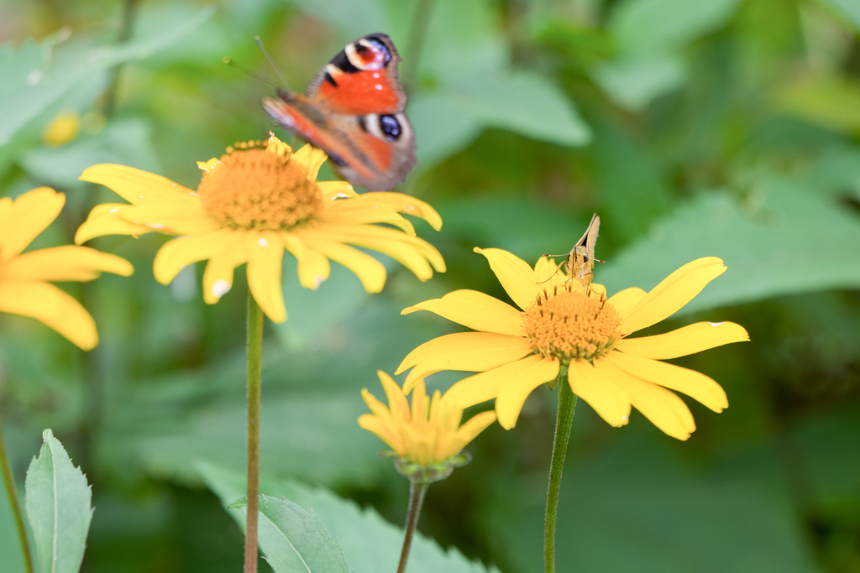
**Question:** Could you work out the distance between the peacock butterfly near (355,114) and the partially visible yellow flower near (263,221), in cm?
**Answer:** approximately 5.0 centimetres

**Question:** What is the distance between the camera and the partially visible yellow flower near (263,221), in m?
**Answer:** approximately 0.214 metres

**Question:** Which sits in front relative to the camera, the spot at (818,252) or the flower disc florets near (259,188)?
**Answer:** the flower disc florets near (259,188)

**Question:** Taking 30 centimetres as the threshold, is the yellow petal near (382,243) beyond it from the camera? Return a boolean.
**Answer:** false

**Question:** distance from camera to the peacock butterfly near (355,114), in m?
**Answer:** approximately 0.253 metres

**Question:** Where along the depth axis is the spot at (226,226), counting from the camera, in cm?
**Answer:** approximately 21.4 centimetres

